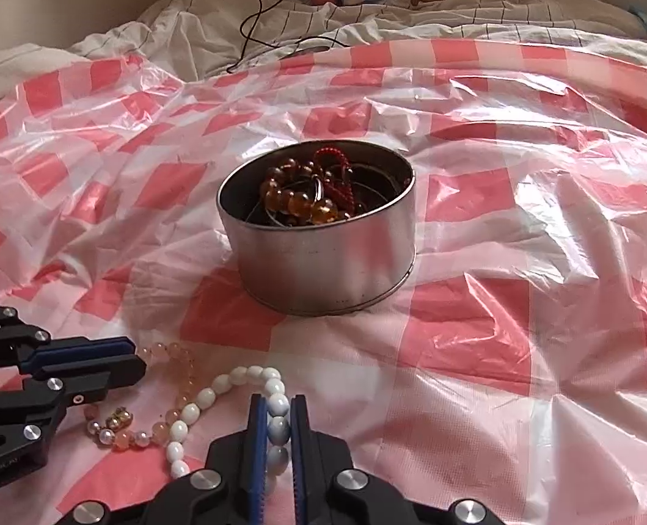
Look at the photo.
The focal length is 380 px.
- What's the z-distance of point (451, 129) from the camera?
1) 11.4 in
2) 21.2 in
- 1
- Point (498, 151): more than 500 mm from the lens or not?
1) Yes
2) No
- 2
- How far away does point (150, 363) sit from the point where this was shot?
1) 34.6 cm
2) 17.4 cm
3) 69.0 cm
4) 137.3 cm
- 2
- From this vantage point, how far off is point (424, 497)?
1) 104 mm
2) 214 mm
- 1
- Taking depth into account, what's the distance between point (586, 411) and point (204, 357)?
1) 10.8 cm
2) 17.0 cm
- 2
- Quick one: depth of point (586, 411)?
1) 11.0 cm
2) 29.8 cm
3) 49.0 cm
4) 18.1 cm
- 1
